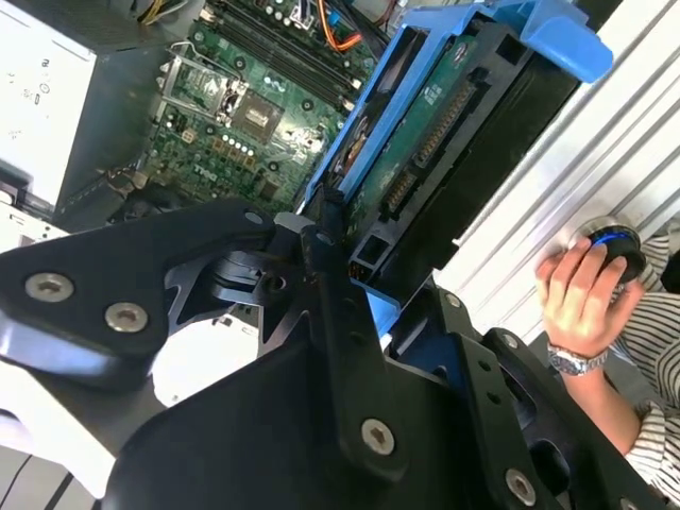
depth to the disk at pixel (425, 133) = 115 mm
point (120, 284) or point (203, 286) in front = point (120, 284)
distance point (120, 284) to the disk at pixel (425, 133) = 84 mm
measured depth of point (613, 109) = 419 mm
